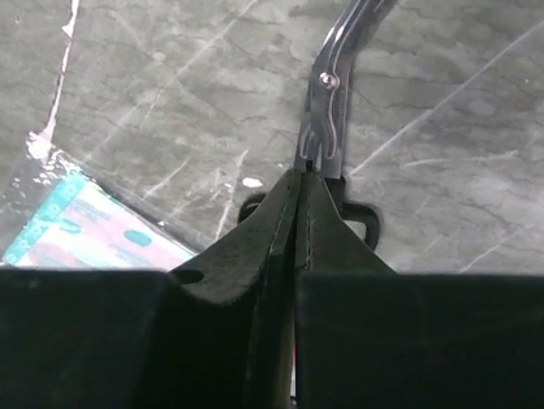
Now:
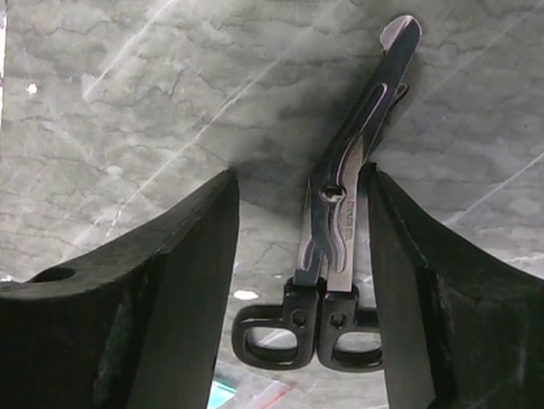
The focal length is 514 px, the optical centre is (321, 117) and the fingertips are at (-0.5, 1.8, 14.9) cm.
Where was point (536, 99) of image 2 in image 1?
[487, 10]
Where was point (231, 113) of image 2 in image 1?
[253, 10]
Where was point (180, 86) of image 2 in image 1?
out of view
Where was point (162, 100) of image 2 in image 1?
out of view
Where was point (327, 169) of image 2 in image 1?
[324, 59]
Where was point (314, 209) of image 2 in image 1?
[313, 96]
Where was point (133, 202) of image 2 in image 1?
[170, 86]
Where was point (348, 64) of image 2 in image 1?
out of view
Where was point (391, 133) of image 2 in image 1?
[375, 34]
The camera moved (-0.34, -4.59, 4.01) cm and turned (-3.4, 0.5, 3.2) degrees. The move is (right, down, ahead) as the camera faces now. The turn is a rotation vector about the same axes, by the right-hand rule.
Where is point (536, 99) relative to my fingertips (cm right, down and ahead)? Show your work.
In image 1: (487, 10)
Lens distortion: small
Without the rotation = (487, 10) rotated by (3.4, -0.5, -3.2) degrees = (477, -31)
Disparity in y = -31 - 99 = -130 px
Pixels from centre = -31 - 117 = -148 px
Depth = (focal length * move down - pixels from centre * move ahead) / disparity = (514 * (-4.59) - (-148) * 4.01) / (-130) = (-2359.26 - (-593.48)) / (-130) = -1765.78 / (-130) = 13.6 cm
Right of the camera = (x - centre x) * depth / focal length = (536 - 321) * 13.6 / 514 = 5.7 cm
Down from the camera = (y - centre y) * depth / focal length = (99 - 117) * 13.6 / 514 = -0.5 cm
From the fingertips = (right, down, depth) - fingertips = (5.7, -0.5, 13.6) - (-0.5, 1.8, 14.9) = (6.2, -2.3, -1.3) cm
Would closing now pinch that exact spot? no
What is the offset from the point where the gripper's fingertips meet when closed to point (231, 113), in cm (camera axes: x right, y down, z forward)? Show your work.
In image 1: (253, 10)
Lens distortion: small
Without the rotation = (253, 10) rotated by (3.4, -0.5, -3.2) degrees = (241, -18)
Disparity in y = -18 - 113 = -131 px
Pixels from centre = -18 - 117 = -135 px
Depth = (focal length * move down - pixels from centre * move ahead) / disparity = (514 * (-4.59) - (-135) * 4.01) / (-131) = (-2359.26 - (-541.35)) / (-131) = -1817.91 / (-131) = 13.9 cm
Right of the camera = (x - centre x) * depth / focal length = (231 - 321) * 13.9 / 514 = -2.4 cm
Down from the camera = (y - centre y) * depth / focal length = (113 - 117) * 13.9 / 514 = -0.1 cm
From the fingertips = (right, down, depth) - fingertips = (-2.4, -0.1, 13.9) - (-0.5, 1.8, 14.9) = (-1.9, -1.9, -1.0) cm
Would closing now pinch that exact spot? no
